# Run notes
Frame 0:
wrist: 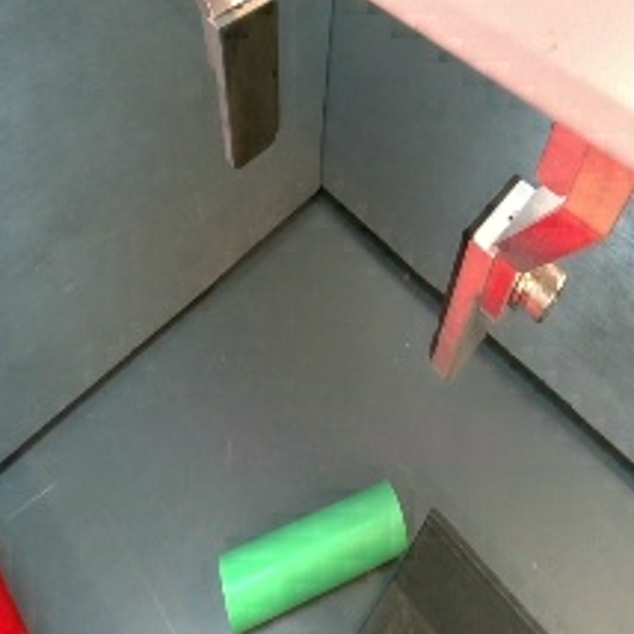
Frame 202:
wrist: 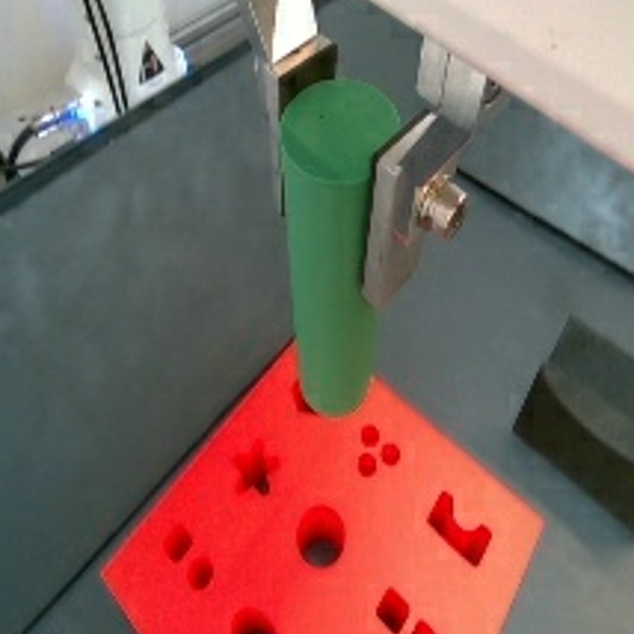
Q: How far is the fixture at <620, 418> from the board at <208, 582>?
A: The fixture at <620, 418> and the board at <208, 582> sit about 383 mm from each other.
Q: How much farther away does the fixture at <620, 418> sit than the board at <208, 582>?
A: Measured from the camera, the fixture at <620, 418> sits behind the board at <208, 582> by 90 mm.
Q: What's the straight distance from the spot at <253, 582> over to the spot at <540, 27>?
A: From the spot at <253, 582> to the spot at <540, 27> it is 316 mm.
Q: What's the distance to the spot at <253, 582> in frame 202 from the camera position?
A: The camera is separated from the spot at <253, 582> in frame 202 by 320 mm.
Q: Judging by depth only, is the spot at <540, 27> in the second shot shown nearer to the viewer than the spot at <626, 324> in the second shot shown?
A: yes
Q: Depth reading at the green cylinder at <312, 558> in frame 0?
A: The range from the camera to the green cylinder at <312, 558> in frame 0 is 242 mm.
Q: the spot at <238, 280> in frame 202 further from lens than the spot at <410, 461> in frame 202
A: yes
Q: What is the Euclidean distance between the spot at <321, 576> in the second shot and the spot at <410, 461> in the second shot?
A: The vector from the spot at <321, 576> in the second shot to the spot at <410, 461> in the second shot has a length of 97 mm.
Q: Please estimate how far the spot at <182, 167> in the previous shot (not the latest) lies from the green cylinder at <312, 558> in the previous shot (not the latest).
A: Measured point to point, the spot at <182, 167> in the previous shot (not the latest) and the green cylinder at <312, 558> in the previous shot (not the latest) are 226 mm apart.
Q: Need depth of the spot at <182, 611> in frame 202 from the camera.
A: The spot at <182, 611> in frame 202 has a depth from the camera of 311 mm.
